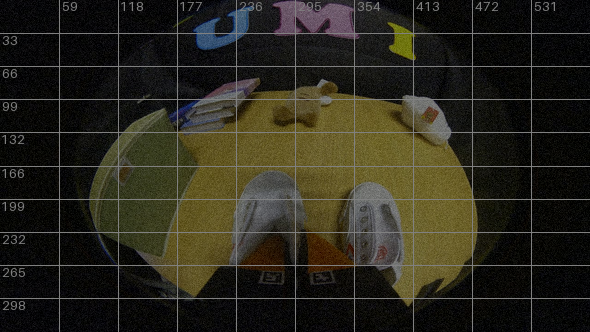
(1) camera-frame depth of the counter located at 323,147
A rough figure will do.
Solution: ~32 centimeters
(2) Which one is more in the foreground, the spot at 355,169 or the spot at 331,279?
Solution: the spot at 331,279
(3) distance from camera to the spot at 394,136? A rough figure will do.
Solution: ~34 centimeters
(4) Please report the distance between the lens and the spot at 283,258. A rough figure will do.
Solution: ~9 centimeters
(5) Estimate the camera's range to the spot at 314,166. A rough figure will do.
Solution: ~28 centimeters
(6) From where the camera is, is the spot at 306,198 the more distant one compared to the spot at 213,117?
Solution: no
